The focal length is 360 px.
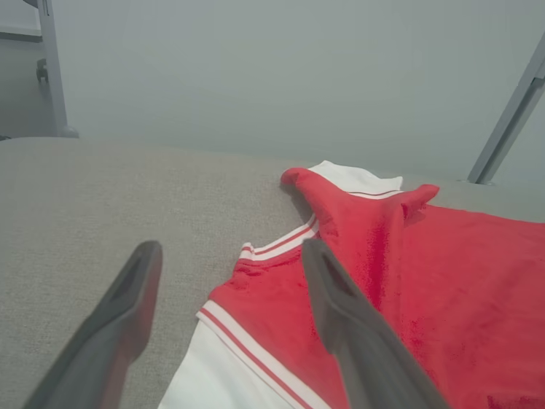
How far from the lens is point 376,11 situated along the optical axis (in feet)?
2.360

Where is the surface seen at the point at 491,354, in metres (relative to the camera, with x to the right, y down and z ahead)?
(0.167, 0.115, 0.278)

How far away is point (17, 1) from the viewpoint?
7.718 ft

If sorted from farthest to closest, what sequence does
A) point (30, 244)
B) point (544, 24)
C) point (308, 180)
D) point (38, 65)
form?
point (38, 65)
point (544, 24)
point (308, 180)
point (30, 244)

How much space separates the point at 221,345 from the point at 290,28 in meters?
0.661

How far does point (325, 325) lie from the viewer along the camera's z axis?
0.271ft

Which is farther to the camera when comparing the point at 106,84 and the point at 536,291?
the point at 106,84

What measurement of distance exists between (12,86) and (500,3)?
201.0cm

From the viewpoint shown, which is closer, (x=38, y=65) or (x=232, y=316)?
(x=232, y=316)

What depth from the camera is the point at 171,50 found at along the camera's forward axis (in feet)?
2.403

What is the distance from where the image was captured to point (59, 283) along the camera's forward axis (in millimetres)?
263

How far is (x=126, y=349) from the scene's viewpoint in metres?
0.072

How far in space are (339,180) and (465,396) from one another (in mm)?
302

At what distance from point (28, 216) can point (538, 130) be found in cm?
102.2

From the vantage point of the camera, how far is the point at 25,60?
2.094 m

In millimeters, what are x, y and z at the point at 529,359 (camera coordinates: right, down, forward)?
(201, 122, 286)

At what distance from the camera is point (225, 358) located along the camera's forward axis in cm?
23.4

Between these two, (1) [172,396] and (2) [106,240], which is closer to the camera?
(1) [172,396]

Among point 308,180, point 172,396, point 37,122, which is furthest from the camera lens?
point 37,122

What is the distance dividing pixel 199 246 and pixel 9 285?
0.155 m

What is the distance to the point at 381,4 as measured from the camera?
2.335 ft

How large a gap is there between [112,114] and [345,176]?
57.2 cm

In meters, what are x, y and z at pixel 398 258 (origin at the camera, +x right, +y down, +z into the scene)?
(0.107, 0.047, 0.316)
